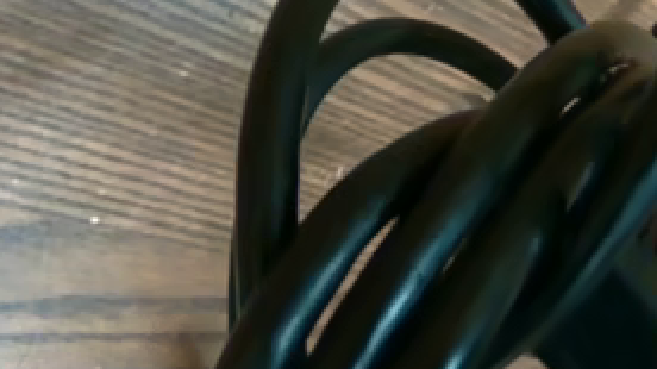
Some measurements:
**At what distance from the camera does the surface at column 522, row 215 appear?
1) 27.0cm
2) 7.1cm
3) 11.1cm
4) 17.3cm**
2) 7.1cm

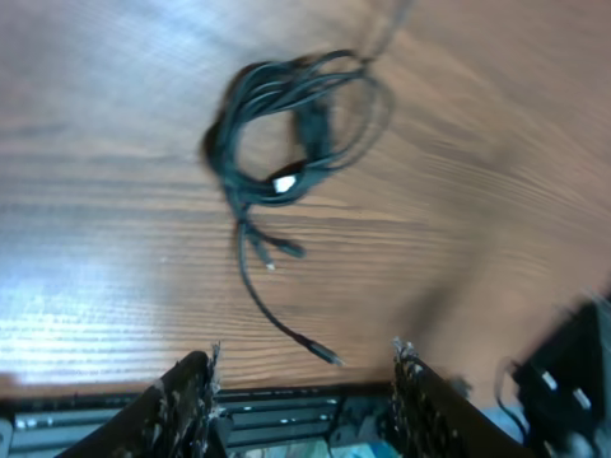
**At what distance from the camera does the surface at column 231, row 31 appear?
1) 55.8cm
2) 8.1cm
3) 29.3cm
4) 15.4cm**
3) 29.3cm

